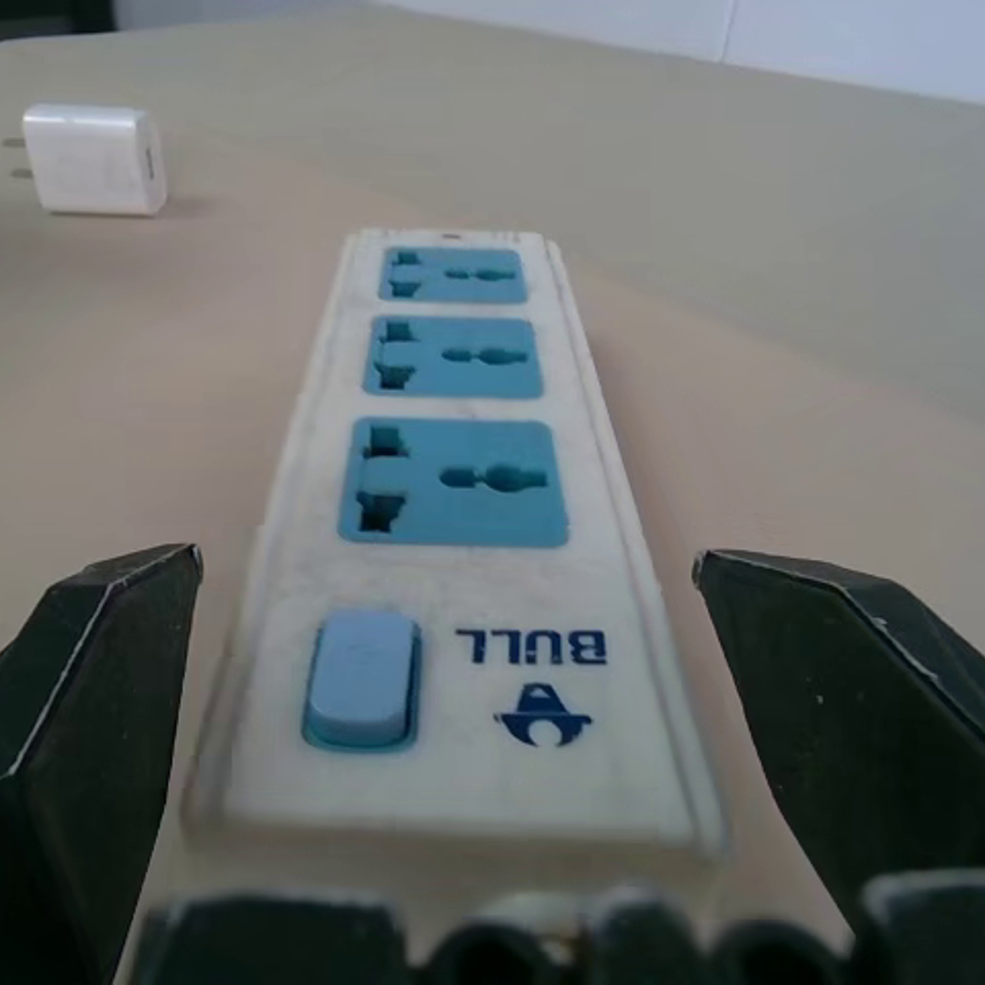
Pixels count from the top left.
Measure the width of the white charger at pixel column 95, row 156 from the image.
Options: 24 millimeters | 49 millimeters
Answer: 49 millimeters
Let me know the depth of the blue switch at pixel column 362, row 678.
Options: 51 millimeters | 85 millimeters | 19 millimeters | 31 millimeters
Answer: 85 millimeters
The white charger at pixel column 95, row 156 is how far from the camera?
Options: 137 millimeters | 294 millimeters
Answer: 294 millimeters
